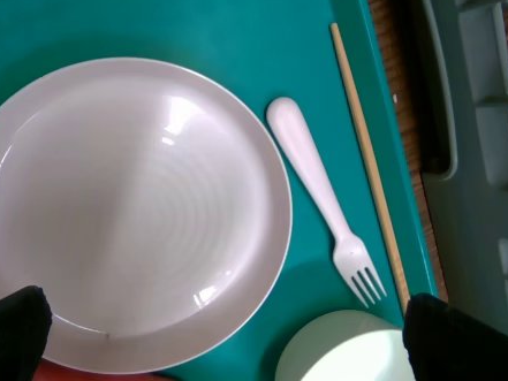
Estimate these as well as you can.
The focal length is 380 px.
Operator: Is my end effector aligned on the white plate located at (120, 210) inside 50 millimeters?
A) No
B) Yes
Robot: A)
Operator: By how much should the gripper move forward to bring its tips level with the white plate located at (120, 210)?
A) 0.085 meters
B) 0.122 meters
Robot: B)
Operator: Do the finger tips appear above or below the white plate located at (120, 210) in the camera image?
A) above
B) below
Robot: B)
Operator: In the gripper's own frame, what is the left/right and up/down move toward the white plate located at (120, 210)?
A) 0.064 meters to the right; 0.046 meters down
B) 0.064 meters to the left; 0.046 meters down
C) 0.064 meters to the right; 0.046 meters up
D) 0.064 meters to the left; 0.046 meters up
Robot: B)
